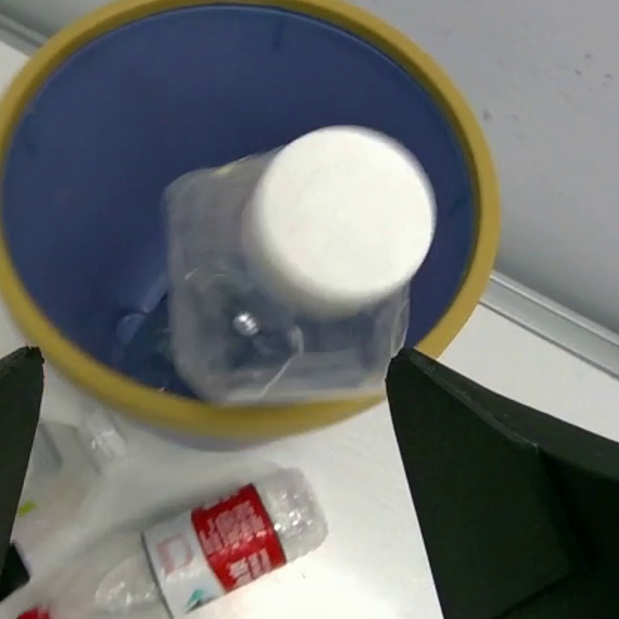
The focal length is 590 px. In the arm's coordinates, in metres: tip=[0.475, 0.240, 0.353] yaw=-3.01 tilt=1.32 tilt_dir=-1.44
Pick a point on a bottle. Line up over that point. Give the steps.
Bottle: at (152, 574)
Where the gripper would land: (208, 438)
Gap right in the image: about -0.034 m
Gap up in the image: about -0.051 m
Image right, in the arm's axes = (cos(yaw), sin(yaw)) = (cos(-3.01), sin(-3.01)) = (-0.991, -0.131)
Image up, in the arm's axes = (-sin(yaw), cos(yaw)) = (0.131, -0.991)
Move = gap right * image right + gap up * image up = -0.034 * (-0.991, -0.131) + (-0.051) * (0.131, -0.991) = (0.027, 0.055) m
Goal = tip + move = (0.475, 0.240) + (0.027, 0.055) = (0.502, 0.295) m
Distance to move = sqrt(0.027^2 + 0.055^2) = 0.061 m
Lined up before the move (within 0.02 m)? 0.061 >= 0.02, so no
